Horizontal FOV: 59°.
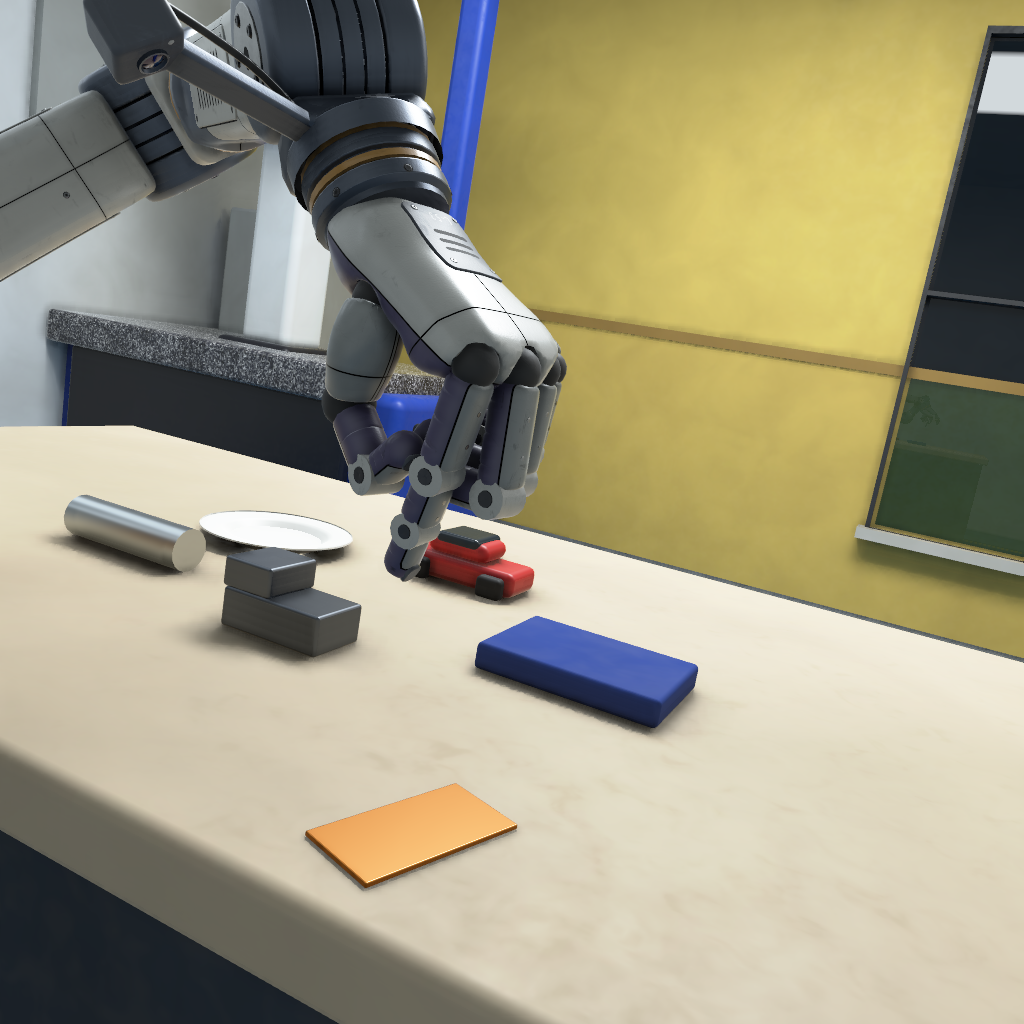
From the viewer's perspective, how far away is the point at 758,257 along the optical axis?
4.34 meters

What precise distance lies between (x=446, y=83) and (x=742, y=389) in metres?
2.38

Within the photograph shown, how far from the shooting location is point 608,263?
4669 millimetres

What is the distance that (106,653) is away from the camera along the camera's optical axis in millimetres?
609

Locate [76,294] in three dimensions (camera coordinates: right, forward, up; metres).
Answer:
(-1.994, 4.121, 0.996)

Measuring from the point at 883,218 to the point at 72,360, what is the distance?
12.252 feet

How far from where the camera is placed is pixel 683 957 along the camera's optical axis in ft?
1.30

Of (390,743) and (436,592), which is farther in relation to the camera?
(436,592)

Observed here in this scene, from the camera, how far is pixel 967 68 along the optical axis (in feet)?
12.76

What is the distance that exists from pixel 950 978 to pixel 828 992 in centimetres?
6.9

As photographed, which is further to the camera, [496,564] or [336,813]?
[496,564]

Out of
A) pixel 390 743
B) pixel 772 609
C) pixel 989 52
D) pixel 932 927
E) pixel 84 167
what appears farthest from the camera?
pixel 989 52

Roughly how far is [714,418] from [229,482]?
3.56m

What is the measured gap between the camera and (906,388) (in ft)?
13.41

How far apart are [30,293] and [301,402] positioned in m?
1.43

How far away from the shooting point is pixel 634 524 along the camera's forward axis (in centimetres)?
471.1

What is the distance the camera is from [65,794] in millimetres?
449

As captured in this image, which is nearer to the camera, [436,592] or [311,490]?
[436,592]

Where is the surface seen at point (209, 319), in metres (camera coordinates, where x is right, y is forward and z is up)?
(-1.637, 4.870, 1.041)

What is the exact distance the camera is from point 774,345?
434.5 cm

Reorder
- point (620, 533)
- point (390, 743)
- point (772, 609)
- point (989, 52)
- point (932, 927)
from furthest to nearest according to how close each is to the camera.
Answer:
point (620, 533)
point (989, 52)
point (772, 609)
point (390, 743)
point (932, 927)

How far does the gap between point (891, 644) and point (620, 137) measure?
4142 millimetres

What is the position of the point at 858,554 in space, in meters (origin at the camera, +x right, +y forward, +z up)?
(1.633, 4.242, -0.200)
